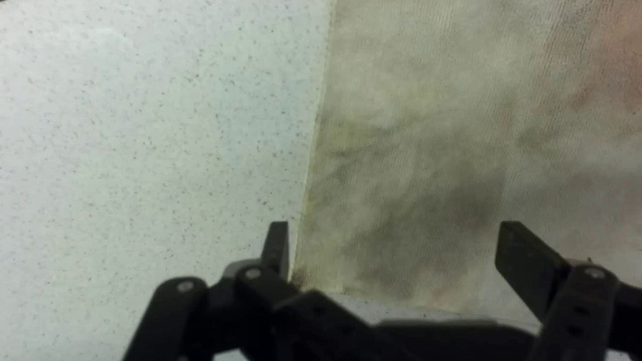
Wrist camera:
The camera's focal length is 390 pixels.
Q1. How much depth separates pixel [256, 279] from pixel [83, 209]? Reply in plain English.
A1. The distance from the camera to pixel [83, 209] exceeds that to pixel [256, 279] by 16.2 centimetres.

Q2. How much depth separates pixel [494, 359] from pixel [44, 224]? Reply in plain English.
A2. The distance from the camera to pixel [44, 224] exceeds that to pixel [494, 359] by 19.4 centimetres.

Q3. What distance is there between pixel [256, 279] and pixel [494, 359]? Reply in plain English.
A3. Pixel [494, 359] lies at a distance from pixel [256, 279] of about 6.4 centimetres.

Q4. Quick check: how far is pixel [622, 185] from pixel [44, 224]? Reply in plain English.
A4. The segment joining pixel [622, 185] and pixel [44, 224] has a length of 39.6 centimetres.

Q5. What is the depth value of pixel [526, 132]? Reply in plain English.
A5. The camera sees pixel [526, 132] at a depth of 24.3 centimetres.

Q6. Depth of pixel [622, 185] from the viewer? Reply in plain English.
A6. The camera sees pixel [622, 185] at a depth of 25.1 centimetres.

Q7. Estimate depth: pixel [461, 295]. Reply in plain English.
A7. The estimated depth of pixel [461, 295] from the camera is 28.8 centimetres.

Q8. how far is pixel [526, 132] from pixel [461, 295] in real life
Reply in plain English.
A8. The vector from pixel [461, 295] to pixel [526, 132] has a length of 12.6 centimetres.

